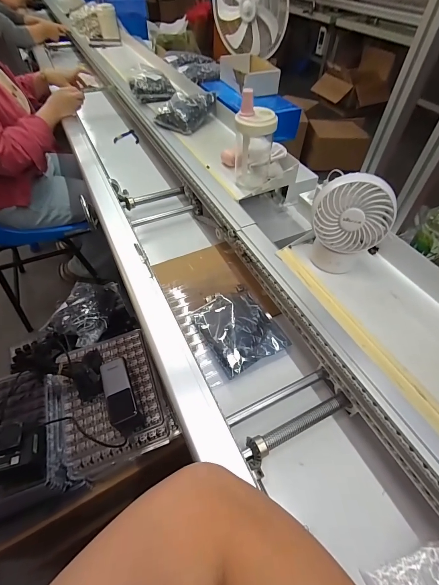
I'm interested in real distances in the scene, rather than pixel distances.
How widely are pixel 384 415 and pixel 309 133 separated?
6.404 feet

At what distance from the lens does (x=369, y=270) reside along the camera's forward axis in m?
0.50

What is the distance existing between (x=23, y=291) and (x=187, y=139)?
102.7 cm

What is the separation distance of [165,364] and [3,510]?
447 mm

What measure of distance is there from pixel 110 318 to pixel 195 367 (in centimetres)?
46.1

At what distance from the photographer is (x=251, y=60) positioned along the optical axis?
36.17 inches

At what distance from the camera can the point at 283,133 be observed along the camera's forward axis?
84.7cm

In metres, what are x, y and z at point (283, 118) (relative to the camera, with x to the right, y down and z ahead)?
(0.178, -0.483, 0.816)

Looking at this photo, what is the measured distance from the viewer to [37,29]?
1395 millimetres

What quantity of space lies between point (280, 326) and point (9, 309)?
50.55 inches

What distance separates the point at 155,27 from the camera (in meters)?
2.16

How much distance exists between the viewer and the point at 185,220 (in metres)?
0.75

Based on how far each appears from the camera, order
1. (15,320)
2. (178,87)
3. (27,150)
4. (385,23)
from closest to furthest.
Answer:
1. (27,150)
2. (178,87)
3. (15,320)
4. (385,23)

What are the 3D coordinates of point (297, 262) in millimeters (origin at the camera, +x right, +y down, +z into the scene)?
(136, -52, 513)

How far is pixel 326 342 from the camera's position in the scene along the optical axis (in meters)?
0.42

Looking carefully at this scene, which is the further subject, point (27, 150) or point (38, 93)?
point (38, 93)

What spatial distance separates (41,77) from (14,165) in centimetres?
38.9

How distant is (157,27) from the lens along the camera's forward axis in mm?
2164

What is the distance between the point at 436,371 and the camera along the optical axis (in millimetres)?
395

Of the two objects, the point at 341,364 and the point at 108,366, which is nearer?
the point at 341,364

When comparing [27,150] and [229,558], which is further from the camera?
[27,150]

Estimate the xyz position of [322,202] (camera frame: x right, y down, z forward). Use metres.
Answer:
(0.149, -0.130, 0.426)

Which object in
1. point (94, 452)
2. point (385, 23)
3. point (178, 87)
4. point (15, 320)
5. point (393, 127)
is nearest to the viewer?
point (94, 452)
